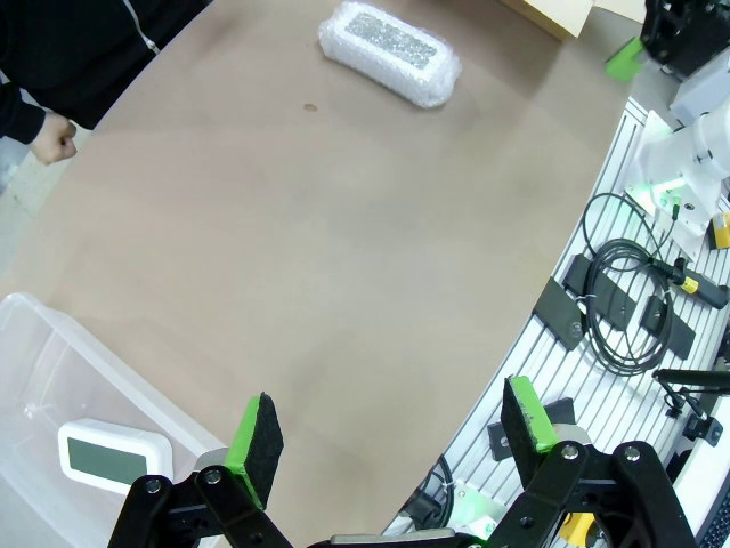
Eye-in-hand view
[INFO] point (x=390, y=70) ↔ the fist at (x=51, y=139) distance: 51 centimetres
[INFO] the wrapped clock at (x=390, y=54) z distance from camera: 43 centimetres
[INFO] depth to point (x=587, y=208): 64 centimetres
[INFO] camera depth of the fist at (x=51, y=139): 48 centimetres
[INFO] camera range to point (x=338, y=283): 45 centimetres
